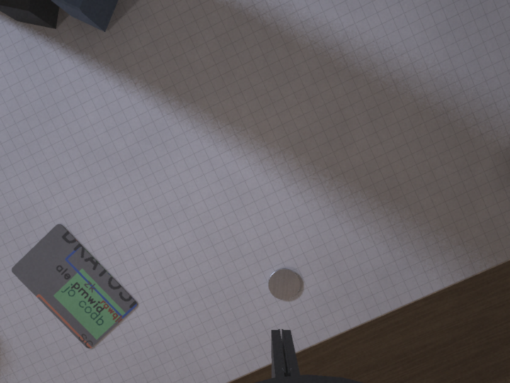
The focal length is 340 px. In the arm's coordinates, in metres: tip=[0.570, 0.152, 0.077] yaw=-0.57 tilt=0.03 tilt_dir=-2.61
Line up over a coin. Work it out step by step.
Coin: at (284, 284)
Where the gripper would land: (273, 282)
Offset right in the picture ≈ 0.008 m
Offset up in the picture ≈ -0.001 m
Picture right, in the arm's axes = (cos(yaw), sin(yaw)) = (cos(-0.57), sin(-0.57)) = (0.842, -0.540)
Picture up, in the arm's axes = (-sin(yaw), cos(yaw)) = (0.540, 0.842)
Move = offset right * picture right + offset up * picture up = 0.008 * (0.842, -0.540) + (-0.001) * (0.540, 0.842) = (0.006, -0.005) m
Target = tip + move = (0.570, 0.152) + (0.006, -0.005) = (0.576, 0.147) m
Length of the move = sqrt(0.006^2 + (-0.005)^2) = 0.008 m
Lined up before the move (within 0.02 m)? 0.008 < 0.02, so yes
